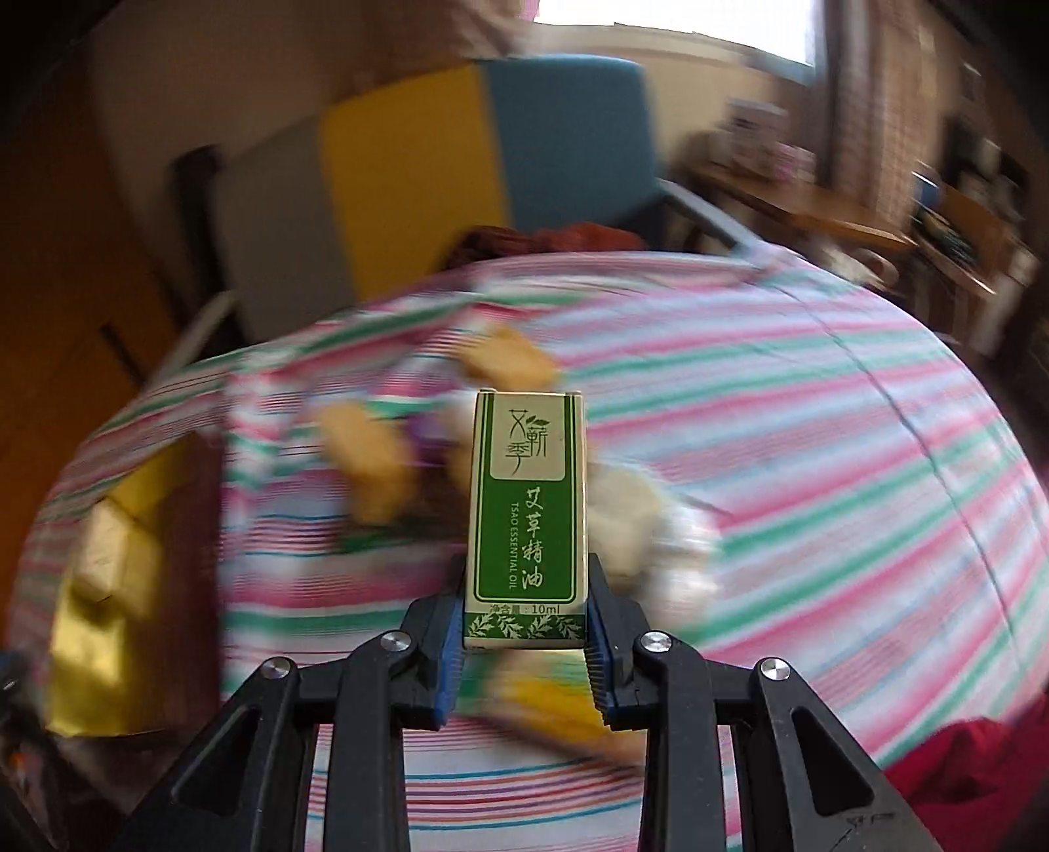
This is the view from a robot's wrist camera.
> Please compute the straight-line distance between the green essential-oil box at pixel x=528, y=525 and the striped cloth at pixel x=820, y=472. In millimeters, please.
267 mm.
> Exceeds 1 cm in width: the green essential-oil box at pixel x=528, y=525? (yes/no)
Yes.
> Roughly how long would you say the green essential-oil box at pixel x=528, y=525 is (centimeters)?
7 cm.
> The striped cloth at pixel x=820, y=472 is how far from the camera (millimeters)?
246 mm.
